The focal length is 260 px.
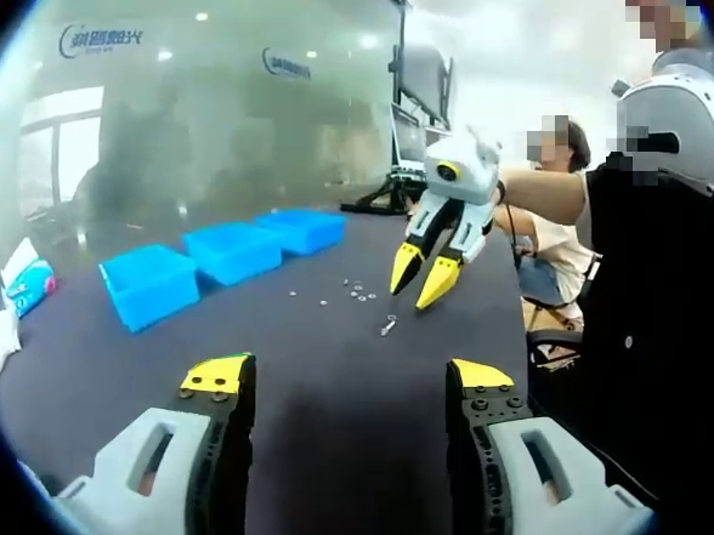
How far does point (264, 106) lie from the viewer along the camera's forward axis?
63.2 centimetres

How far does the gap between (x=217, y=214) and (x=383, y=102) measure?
3.469ft

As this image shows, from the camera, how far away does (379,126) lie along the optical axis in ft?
3.914

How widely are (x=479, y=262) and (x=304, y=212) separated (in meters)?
0.382

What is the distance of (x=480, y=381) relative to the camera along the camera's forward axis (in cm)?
8.5

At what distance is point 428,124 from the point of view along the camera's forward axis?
134.5cm

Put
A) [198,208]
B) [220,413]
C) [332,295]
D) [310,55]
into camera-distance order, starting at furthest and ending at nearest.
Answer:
1. [310,55]
2. [198,208]
3. [332,295]
4. [220,413]

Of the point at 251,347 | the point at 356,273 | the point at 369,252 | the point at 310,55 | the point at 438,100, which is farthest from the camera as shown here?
the point at 438,100

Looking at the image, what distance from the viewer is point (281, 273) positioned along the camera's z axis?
375 mm

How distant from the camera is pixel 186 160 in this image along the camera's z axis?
1.607ft

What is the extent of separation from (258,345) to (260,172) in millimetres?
633

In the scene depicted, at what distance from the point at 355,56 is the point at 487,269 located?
1.097 meters

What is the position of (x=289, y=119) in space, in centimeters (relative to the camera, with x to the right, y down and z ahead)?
(-22.4, -48.7, 73.1)

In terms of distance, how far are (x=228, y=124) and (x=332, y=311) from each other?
605 mm

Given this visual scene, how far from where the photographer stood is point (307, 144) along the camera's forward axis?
0.832 meters

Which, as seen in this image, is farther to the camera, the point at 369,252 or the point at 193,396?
the point at 369,252

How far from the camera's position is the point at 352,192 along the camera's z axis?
1.116 metres

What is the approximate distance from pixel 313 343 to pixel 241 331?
0.078m

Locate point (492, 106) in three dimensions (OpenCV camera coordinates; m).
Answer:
(1.159, -1.353, 1.649)

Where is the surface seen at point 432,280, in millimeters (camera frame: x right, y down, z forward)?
(74, 13, 243)

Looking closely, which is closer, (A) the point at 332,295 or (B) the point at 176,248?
(A) the point at 332,295

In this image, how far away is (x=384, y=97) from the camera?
1165mm

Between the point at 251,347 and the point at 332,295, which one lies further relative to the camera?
the point at 332,295
